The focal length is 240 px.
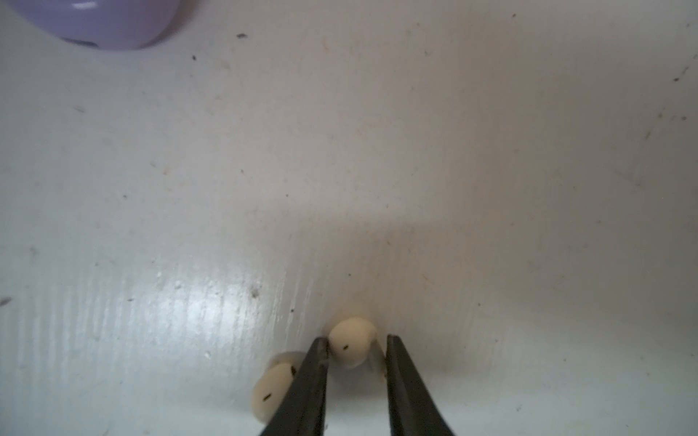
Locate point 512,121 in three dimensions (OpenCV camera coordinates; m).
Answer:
(0.063, -0.034, 0.100)

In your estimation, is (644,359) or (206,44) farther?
(644,359)

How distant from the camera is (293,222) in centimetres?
9.2

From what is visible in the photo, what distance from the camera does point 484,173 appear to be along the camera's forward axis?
10.0 cm

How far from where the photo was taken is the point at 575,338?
0.11 metres

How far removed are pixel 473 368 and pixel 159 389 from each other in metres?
0.12

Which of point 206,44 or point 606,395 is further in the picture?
point 606,395

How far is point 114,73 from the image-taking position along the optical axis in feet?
0.26

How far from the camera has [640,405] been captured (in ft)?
0.40

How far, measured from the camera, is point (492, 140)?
0.326 feet

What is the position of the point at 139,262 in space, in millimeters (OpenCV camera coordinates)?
(-76, 17, 85)

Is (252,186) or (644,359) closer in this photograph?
(252,186)

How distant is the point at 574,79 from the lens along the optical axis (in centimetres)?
10.2

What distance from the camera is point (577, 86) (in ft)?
0.34

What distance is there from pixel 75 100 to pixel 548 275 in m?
0.19

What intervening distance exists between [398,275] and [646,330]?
0.411 feet

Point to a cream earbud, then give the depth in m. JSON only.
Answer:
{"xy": [349, 341], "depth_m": 0.094}

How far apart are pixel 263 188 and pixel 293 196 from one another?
0.035 feet
